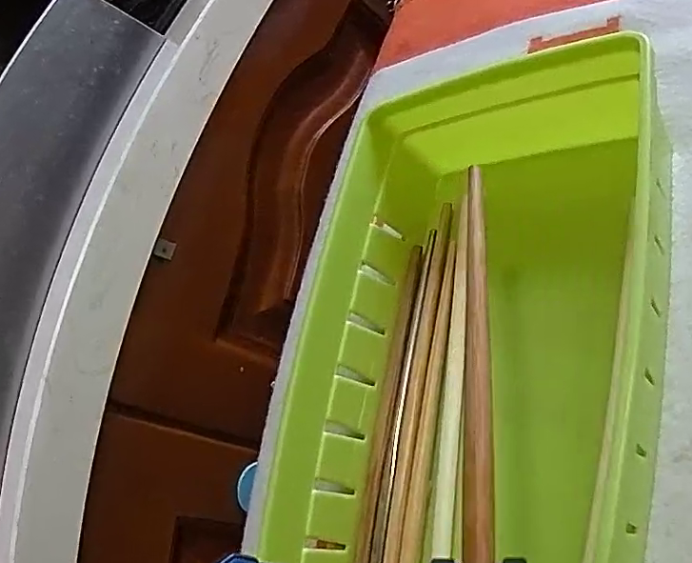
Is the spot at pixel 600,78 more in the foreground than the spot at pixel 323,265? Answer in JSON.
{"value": true}
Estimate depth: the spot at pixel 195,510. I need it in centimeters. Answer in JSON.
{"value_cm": 33.1}
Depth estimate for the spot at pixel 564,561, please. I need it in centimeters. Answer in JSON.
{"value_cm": 14.6}
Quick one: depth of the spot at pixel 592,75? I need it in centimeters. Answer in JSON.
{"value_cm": 17.8}
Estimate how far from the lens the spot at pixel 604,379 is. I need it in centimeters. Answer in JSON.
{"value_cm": 16.3}
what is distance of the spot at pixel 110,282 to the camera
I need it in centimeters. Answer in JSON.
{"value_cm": 28.9}
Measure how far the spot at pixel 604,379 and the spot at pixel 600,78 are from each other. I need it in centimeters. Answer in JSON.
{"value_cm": 10.2}
